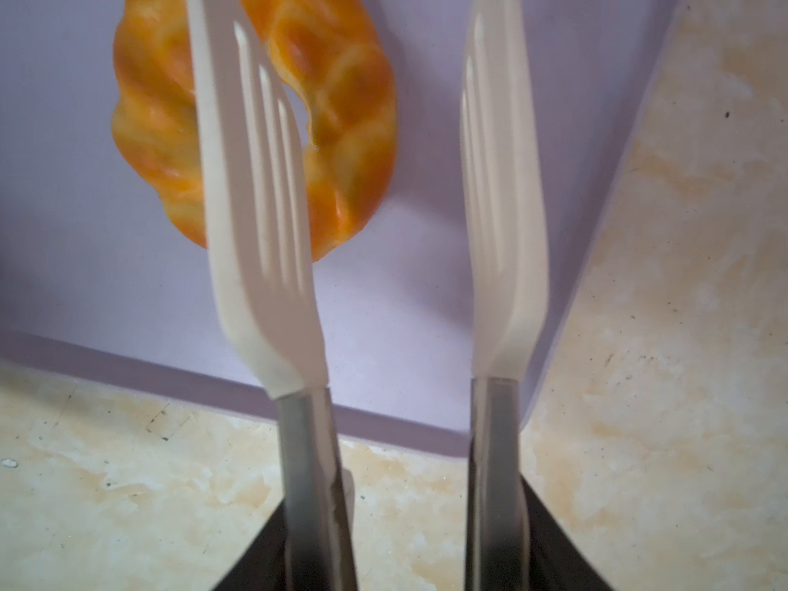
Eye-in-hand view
the lilac tray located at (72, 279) position wrt fingertips ... Left by 15cm / up by 2cm / forward by 8cm
